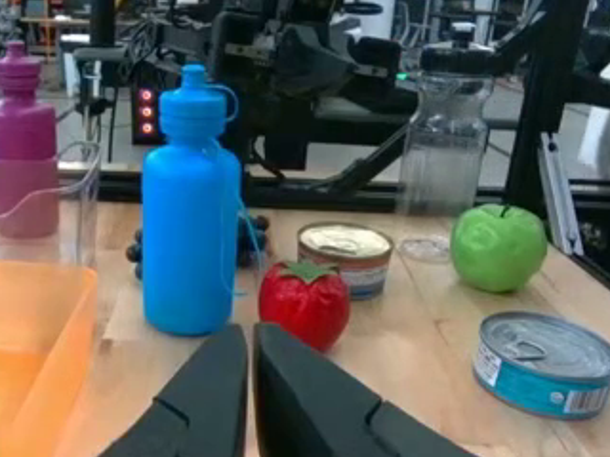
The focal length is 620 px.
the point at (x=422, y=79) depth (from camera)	614 millimetres
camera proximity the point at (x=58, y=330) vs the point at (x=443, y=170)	the point at (x=58, y=330)
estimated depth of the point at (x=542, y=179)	770 millimetres
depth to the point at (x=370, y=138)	1088 millimetres
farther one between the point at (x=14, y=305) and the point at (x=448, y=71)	the point at (x=448, y=71)
